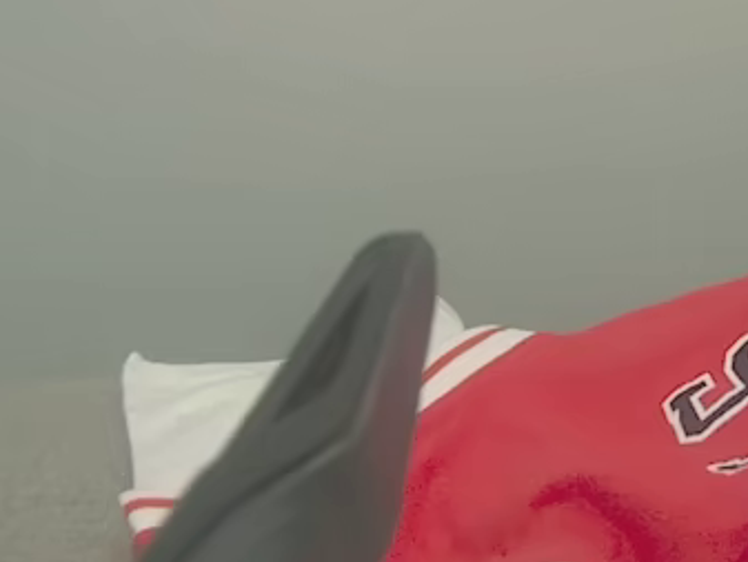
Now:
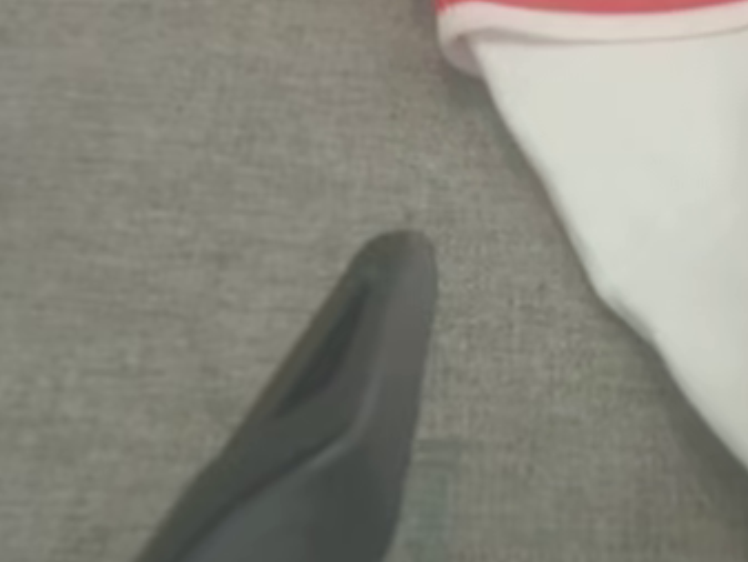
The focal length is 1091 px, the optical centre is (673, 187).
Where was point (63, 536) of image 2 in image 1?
out of view
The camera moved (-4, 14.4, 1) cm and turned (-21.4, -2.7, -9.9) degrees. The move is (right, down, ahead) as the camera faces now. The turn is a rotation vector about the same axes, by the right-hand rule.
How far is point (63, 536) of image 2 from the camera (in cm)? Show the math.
Same point in image 1: out of view, so can't triangulate
Depth ≈ 11.1 cm
